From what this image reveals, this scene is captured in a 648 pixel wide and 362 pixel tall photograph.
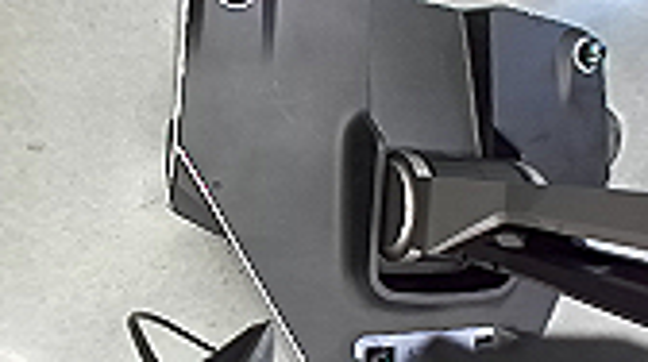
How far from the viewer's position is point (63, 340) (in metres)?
0.656

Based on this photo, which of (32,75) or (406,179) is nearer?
(406,179)

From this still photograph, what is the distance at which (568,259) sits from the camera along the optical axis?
0.282 metres

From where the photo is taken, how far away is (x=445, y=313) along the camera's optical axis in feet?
1.494

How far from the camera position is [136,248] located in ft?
2.221

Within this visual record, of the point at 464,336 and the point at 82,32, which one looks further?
the point at 82,32

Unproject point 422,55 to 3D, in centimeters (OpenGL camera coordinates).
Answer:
(14.8, 18.9, -52.6)

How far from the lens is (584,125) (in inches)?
21.89

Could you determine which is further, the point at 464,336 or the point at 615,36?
the point at 615,36

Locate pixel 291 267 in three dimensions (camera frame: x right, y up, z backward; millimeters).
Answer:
(-37, -99, -400)

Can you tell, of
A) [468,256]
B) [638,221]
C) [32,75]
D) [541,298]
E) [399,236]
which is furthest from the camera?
[32,75]

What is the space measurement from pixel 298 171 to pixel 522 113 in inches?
14.01

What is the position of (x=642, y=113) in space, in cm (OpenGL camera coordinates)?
(91.1, 19.4, -100.0)

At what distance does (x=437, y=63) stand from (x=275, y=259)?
1.237 feet

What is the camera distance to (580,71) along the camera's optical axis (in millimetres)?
558

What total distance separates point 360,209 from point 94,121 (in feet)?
1.756

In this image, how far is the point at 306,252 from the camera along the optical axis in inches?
15.99

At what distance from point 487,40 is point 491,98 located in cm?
9.0

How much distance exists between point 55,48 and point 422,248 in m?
0.701

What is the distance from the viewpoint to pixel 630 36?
97.0 centimetres

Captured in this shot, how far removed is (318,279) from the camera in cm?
40.7

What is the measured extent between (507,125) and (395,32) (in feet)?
0.701

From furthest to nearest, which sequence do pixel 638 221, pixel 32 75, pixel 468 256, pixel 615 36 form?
1. pixel 615 36
2. pixel 32 75
3. pixel 468 256
4. pixel 638 221
